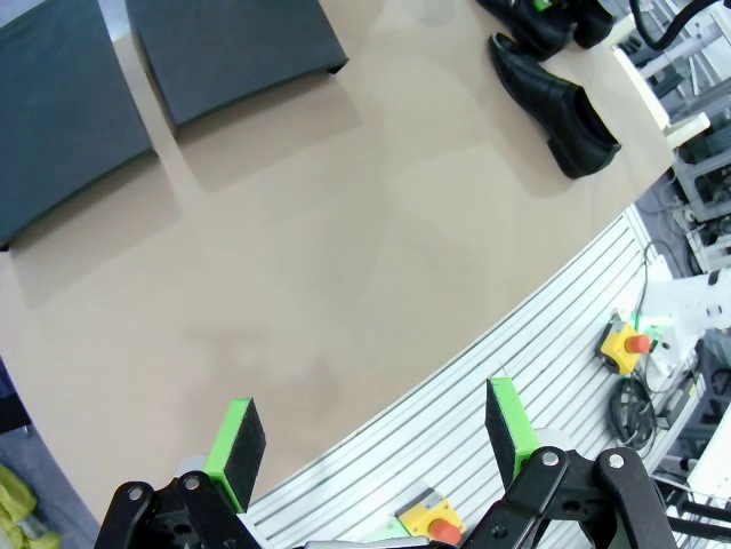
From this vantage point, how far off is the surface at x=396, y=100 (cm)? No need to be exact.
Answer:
about 52 cm
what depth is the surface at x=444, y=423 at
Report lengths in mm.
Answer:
about 623 mm
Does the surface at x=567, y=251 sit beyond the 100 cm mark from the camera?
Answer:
no
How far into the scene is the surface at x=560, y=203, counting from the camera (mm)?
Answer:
about 577 mm
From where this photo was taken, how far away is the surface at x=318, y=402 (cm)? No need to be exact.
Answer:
about 44 cm
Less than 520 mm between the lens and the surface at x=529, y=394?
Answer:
no
